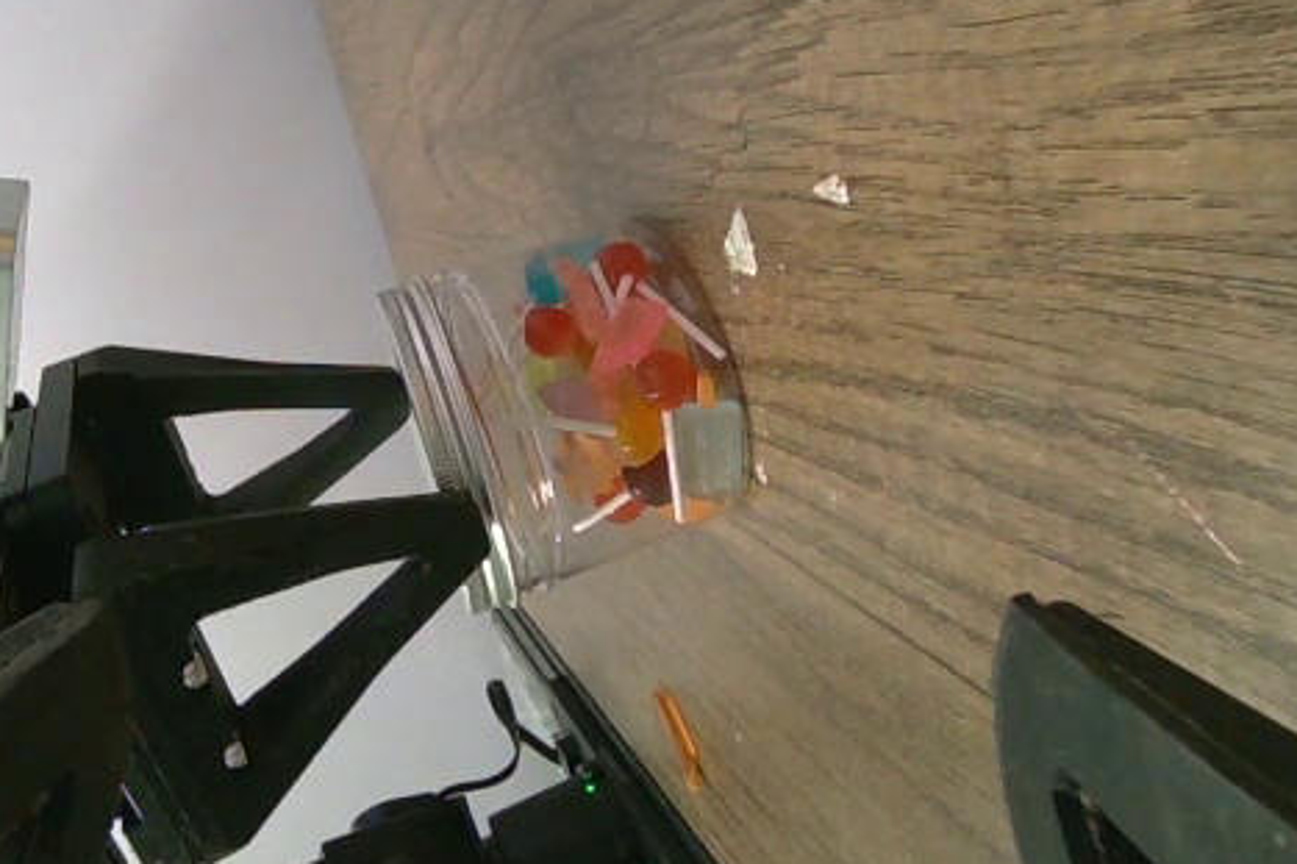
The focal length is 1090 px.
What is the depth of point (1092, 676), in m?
0.077
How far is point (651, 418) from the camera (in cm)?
24.5
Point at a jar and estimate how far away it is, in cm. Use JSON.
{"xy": [567, 370], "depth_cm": 24.9}
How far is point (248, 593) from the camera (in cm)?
20.1
